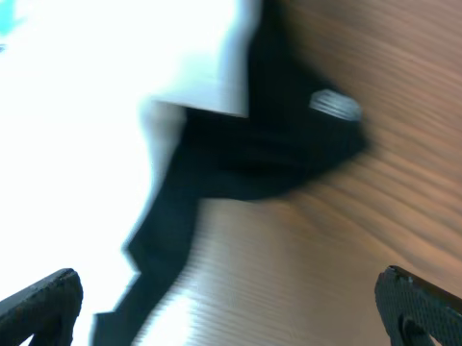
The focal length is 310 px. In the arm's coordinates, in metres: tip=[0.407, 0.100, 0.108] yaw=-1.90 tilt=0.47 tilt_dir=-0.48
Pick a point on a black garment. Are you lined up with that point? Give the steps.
Black garment: at (243, 158)
Going straight down, the gripper lands at: (214, 224)
Gap right in the image ~ 0.017 m
Gap up in the image ~ 0.044 m
Image right, in the arm's axes = (cos(yaw), sin(yaw)) = (cos(-1.90), sin(-1.90)) = (-0.323, -0.946)
Image up, in the arm's axes = (-sin(yaw), cos(yaw)) = (0.946, -0.323)
Move = gap right * image right + gap up * image up = 0.017 * (-0.323, -0.946) + 0.044 * (0.946, -0.323) = (0.036, -0.030) m
New position = tip + move = (0.407, 0.100) + (0.036, -0.030) = (0.443, 0.070) m
Length of the move = sqrt(0.036**2 + (-0.030)**2) = 0.047 m
Lined up (within 0.02 m)? 0.047 >= 0.02, so no
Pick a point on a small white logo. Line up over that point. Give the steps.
Small white logo: at (329, 102)
Going straight down, the gripper lands at: (214, 224)
Gap right in the image ~ 0.072 m
Gap up in the image ~ 0.082 m
Image right, in the arm's axes = (cos(yaw), sin(yaw)) = (cos(-1.90), sin(-1.90)) = (-0.323, -0.946)
Image up, in the arm's axes = (-sin(yaw), cos(yaw)) = (0.946, -0.323)
Move = gap right * image right + gap up * image up = 0.072 * (-0.323, -0.946) + 0.082 * (0.946, -0.323) = (0.054, -0.095) m
New position = tip + move = (0.407, 0.100) + (0.054, -0.095) = (0.461, 0.005) m
Length of the move = sqrt(0.054**2 + (-0.095)**2) = 0.109 m
Lined up before moving (within 0.02 m)? 0.109 >= 0.02, so no
